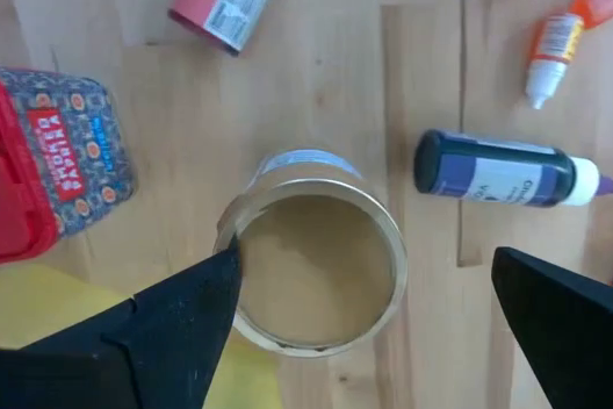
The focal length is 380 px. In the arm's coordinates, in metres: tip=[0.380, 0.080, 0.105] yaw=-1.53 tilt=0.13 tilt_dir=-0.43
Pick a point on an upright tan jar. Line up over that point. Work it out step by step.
Upright tan jar: pixel (316, 271)
Going straight down, the gripper lands at: (375, 261)
Gap right in the image ≈ -0.018 m
Gap up in the image ≈ -0.003 m
Image right, in the arm's axes = (cos(yaw), sin(yaw)) = (cos(-1.53), sin(-1.53)) = (0.041, -0.999)
Image up, in the arm's axes = (-sin(yaw), cos(yaw)) = (0.999, 0.041)
Move = gap right × image right + gap up × image up = -0.018 × (0.041, -0.999) + (-0.003) × (0.999, 0.041) = (-0.004, 0.018) m
Target = tip + move = (0.380, 0.080) + (-0.004, 0.018) = (0.376, 0.098) m
Length of the move = √((-0.004)² + 0.018²) = 0.018 m
Lined up already (within 0.02 m)? 0.018 < 0.02, so yes
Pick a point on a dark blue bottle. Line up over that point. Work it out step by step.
Dark blue bottle: pixel (499, 176)
Going straight down, the gripper lands at: (375, 261)
Gap right in the image ≈ 0.075 m
Gap up in the image ≈ 0.012 m
Image right, in the arm's axes = (cos(yaw), sin(yaw)) = (cos(-1.53), sin(-1.53)) = (0.041, -0.999)
Image up, in the arm's axes = (-sin(yaw), cos(yaw)) = (0.999, 0.041)
Move = gap right × image right + gap up × image up = 0.075 × (0.041, -0.999) + 0.012 × (0.999, 0.041) = (0.015, -0.074) m
Target = tip + move = (0.380, 0.080) + (0.015, -0.074) = (0.395, 0.006) m
Length of the move = √(0.015² + (-0.074)²) = 0.076 m
Lined up already (within 0.02 m)? 0.076 ≥ 0.02, so no
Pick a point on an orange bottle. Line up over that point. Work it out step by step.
Orange bottle: pixel (552, 45)
Going straight down, the gripper lands at: (375, 261)
Gap right in the image ≈ 0.105 m
Gap up in the image ≈ 0.077 m
Image right, in the arm's axes = (cos(yaw), sin(yaw)) = (cos(-1.53), sin(-1.53)) = (0.041, -0.999)
Image up, in the arm's axes = (-sin(yaw), cos(yaw)) = (0.999, 0.041)
Move = gap right × image right + gap up × image up = 0.105 × (0.041, -0.999) + 0.077 × (0.999, 0.041) = (0.081, -0.102) m
Target = tip + move = (0.380, 0.080) + (0.081, -0.102) = (0.461, -0.022) m
Length of the move = √(0.081² + (-0.102)²) = 0.130 m
Lined up already (within 0.02 m)? 0.130 ≥ 0.02, so no
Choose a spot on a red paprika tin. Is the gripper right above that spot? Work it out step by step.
Red paprika tin: pixel (35, 155)
Going straight down, the gripper lands at: (375, 261)
Gap right in the image ≈ -0.117 m
Gap up in the image ≈ 0.029 m
Image right, in the arm's axes = (cos(yaw), sin(yaw)) = (cos(-1.53), sin(-1.53)) = (0.041, -0.999)
Image up, in the arm's axes = (-sin(yaw), cos(yaw)) = (0.999, 0.041)
Move = gap right × image right + gap up × image up = -0.117 × (0.041, -0.999) + 0.029 × (0.999, 0.041) = (0.024, 0.118) m
Target = tip + move = (0.380, 0.080) + (0.024, 0.118) = (0.404, 0.198) m
Length of the move = √(0.024² + 0.118²) = 0.120 m
Lined up (within 0.02 m)? 0.120 ≥ 0.02, so no
